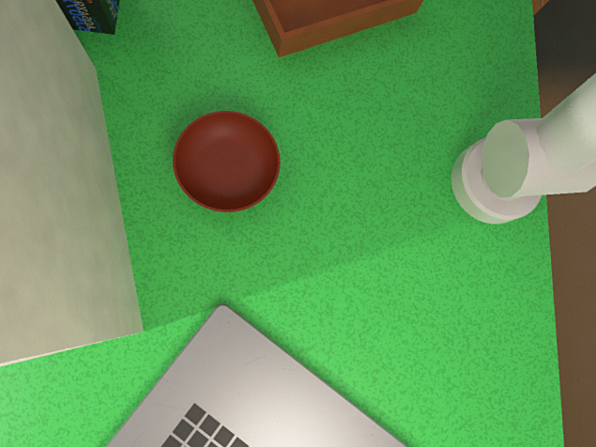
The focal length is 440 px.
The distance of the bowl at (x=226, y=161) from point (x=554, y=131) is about 0.343 m.
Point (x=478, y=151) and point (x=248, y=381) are 0.381 m apart.
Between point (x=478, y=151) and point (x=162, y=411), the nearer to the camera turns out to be point (x=162, y=411).
